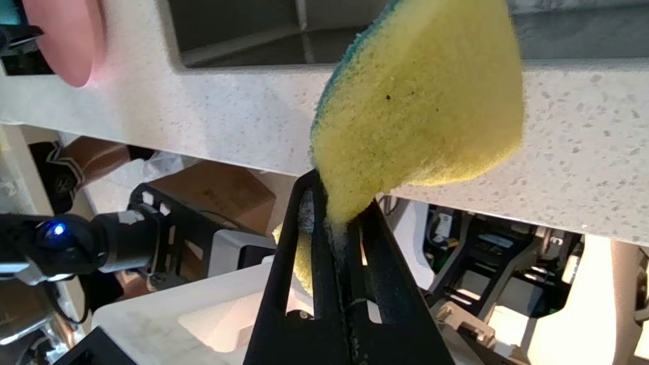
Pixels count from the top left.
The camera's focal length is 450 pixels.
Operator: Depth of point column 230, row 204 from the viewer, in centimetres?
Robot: The camera is 174.9 cm from point column 230, row 204.
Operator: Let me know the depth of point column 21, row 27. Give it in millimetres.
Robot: About 613 mm from the camera.
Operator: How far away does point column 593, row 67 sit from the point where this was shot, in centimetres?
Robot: Approximately 25.4 cm.
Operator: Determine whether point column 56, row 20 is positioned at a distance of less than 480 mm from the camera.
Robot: No.
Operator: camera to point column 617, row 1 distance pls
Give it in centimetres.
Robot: Depth: 40.0 cm.
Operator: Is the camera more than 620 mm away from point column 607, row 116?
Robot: No.
